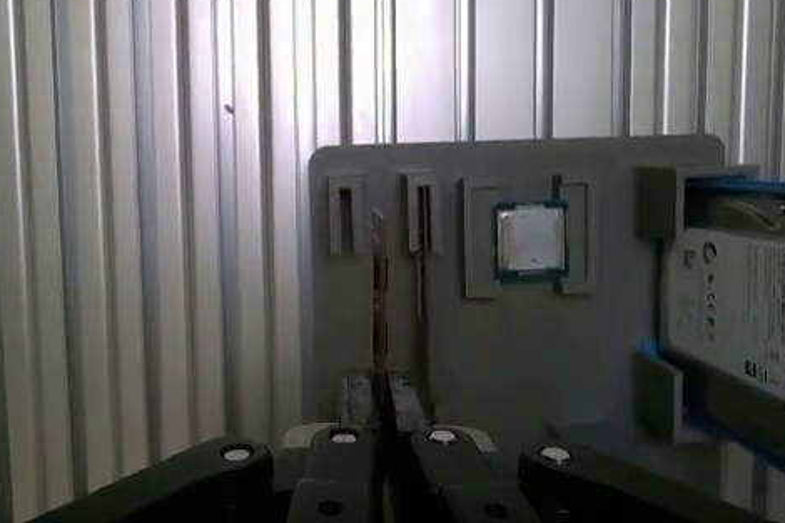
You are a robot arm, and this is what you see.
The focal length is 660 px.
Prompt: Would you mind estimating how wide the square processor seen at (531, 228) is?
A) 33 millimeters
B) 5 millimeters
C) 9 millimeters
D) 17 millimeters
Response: A

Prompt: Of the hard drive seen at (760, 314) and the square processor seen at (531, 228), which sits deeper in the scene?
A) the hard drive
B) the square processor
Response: B

